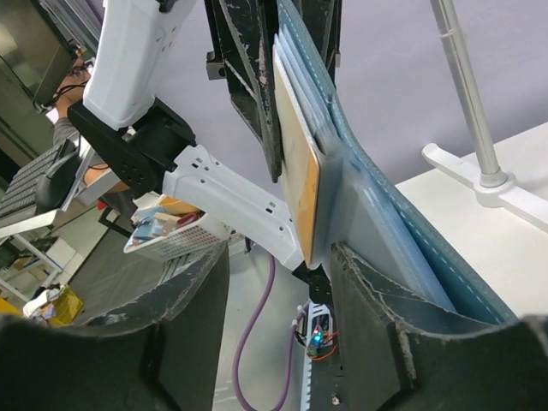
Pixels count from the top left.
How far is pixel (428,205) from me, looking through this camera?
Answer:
61 centimetres
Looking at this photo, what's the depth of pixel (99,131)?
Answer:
41 centimetres
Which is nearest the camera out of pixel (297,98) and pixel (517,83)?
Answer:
pixel (297,98)
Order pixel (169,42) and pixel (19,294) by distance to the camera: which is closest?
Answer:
pixel (169,42)
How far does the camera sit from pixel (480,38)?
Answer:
58 centimetres
